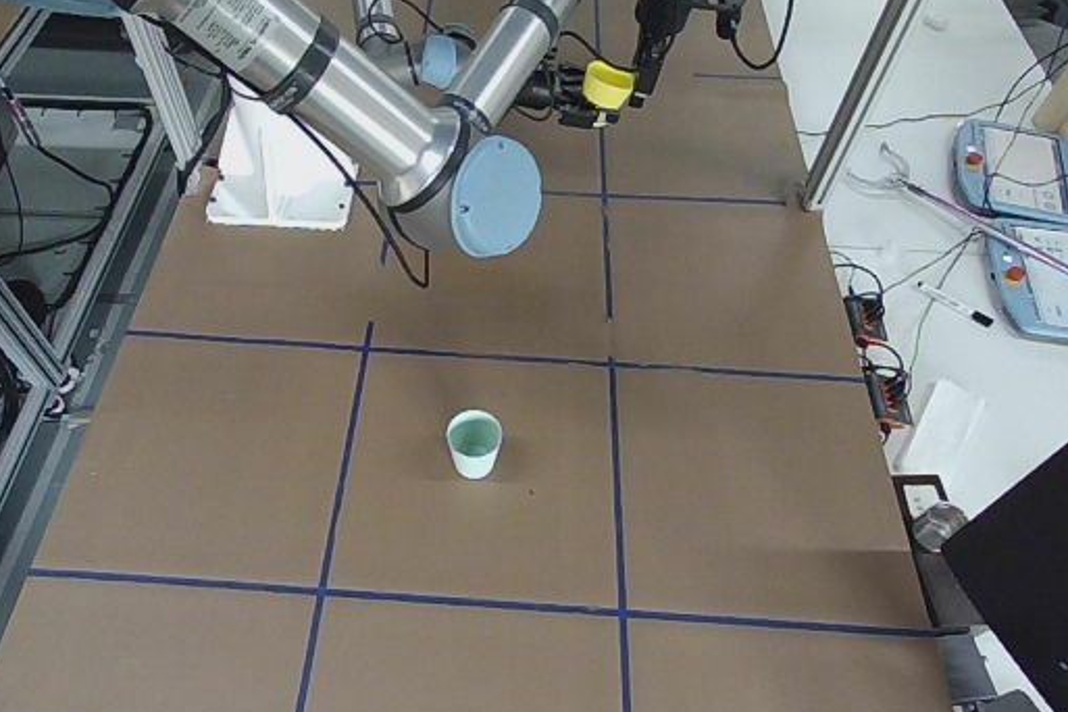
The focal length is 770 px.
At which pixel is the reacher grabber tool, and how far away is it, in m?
(996, 230), 1.522 m
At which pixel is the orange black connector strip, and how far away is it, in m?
(887, 390), 1.283 m
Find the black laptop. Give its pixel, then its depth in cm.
(1048, 567), 82.7 cm
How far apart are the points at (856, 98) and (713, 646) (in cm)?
89.2
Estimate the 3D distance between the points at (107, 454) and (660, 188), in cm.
107.9
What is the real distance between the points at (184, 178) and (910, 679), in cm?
141.8
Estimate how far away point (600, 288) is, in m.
1.335
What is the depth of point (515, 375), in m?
1.226
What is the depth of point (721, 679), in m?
0.959
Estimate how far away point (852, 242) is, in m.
1.545
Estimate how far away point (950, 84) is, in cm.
185.5
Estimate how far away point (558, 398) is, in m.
1.199
